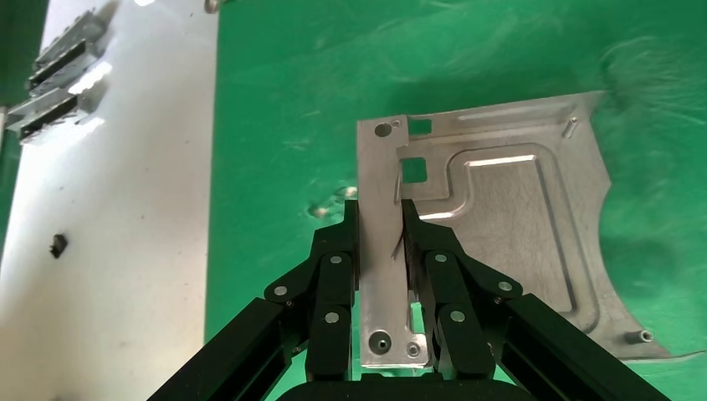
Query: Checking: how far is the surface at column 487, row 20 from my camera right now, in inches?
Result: 7.9 inches.
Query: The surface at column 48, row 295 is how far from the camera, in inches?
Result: 15.3 inches.
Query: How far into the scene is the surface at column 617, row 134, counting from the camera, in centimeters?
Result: 16.9 centimeters.
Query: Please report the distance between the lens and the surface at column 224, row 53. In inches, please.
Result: 10.5 inches.
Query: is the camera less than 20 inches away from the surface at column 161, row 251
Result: Yes.
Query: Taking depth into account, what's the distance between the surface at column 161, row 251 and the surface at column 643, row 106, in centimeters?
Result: 38.0 centimeters.
